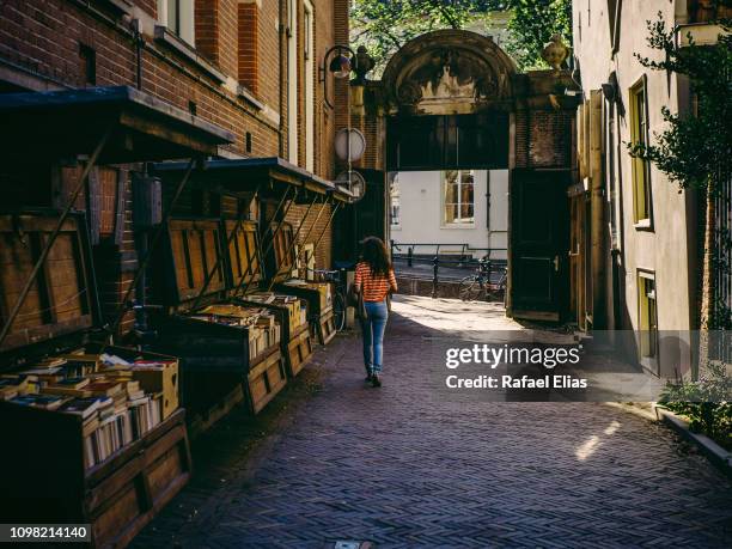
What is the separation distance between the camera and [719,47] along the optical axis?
6.94 m

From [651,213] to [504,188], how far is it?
27.0 meters

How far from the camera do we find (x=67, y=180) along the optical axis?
20.2ft

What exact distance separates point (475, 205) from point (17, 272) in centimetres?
3366

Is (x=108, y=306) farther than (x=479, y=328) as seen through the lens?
No

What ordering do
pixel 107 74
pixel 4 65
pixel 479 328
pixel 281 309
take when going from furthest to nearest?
pixel 479 328 → pixel 281 309 → pixel 107 74 → pixel 4 65

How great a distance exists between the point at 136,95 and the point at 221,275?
579 centimetres

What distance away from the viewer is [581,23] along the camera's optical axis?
18281 mm

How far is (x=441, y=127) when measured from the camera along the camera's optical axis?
19.9 metres

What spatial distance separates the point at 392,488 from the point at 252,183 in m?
4.19

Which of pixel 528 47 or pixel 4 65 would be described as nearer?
pixel 4 65

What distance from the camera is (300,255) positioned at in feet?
50.9

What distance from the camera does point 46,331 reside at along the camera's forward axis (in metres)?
5.58

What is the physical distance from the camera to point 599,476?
21.6 ft

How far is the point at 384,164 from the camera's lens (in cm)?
1980

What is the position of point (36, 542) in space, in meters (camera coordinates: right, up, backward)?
(-1.53, -1.24, -3.93)

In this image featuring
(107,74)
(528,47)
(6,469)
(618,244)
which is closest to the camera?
(6,469)

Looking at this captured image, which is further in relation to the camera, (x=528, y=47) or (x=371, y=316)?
(x=528, y=47)

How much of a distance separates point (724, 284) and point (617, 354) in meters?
5.35

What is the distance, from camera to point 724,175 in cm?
709

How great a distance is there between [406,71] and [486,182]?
745 inches

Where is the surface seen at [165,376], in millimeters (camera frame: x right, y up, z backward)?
(-1280, -650, -5426)

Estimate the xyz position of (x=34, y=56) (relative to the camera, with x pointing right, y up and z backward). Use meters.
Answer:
(-2.19, 1.44, -5.61)
